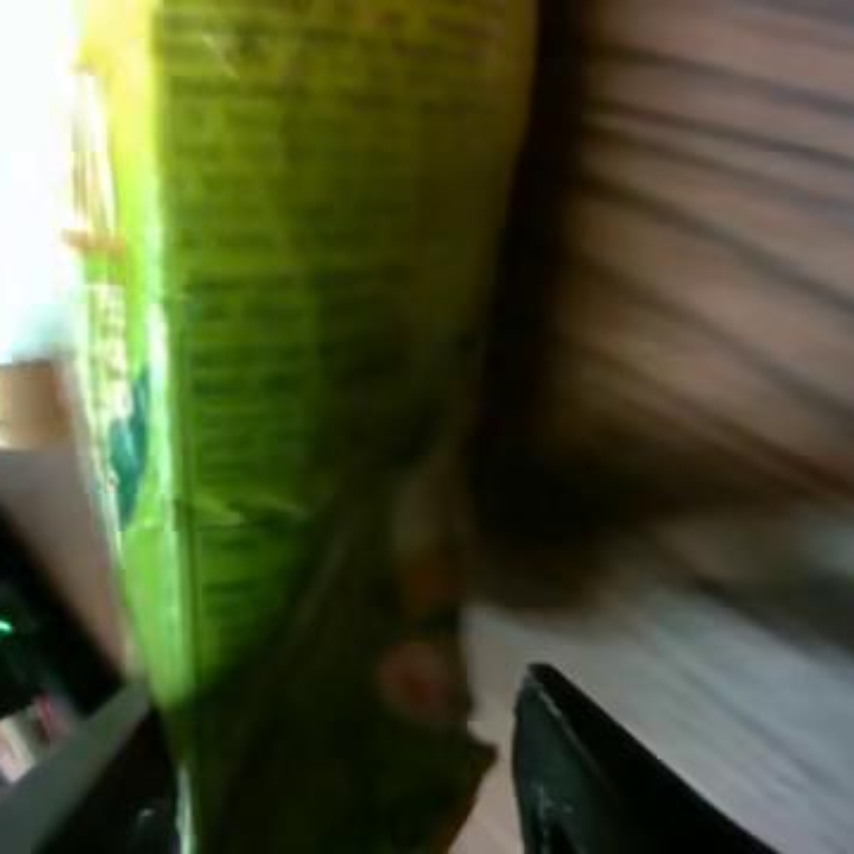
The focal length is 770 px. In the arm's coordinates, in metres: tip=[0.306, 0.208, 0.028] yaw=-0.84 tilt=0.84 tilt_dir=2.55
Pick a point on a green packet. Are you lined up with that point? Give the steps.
Green packet: at (297, 129)
Where the gripper would land if lowered straight down: (532, 558)
Error right in the picture ≈ -0.010 m
Error up in the picture ≈ 0.067 m
Picture right, in the arm's axes = (cos(yaw), sin(yaw)) = (cos(-0.84), sin(-0.84)) = (0.667, -0.745)
Picture up, in the arm's axes = (-sin(yaw), cos(yaw)) = (0.745, 0.667)
Move = error right × picture right + error up × picture up = -0.010 × (0.667, -0.745) + 0.067 × (0.745, 0.667) = (0.043, 0.052) m
Goal = tip + move = (0.306, 0.208) + (0.043, 0.052) = (0.349, 0.260) m
Length of the move = √(0.043² + 0.052²) = 0.067 m
Lined up (within 0.02 m)? 0.067 ≥ 0.02, so no
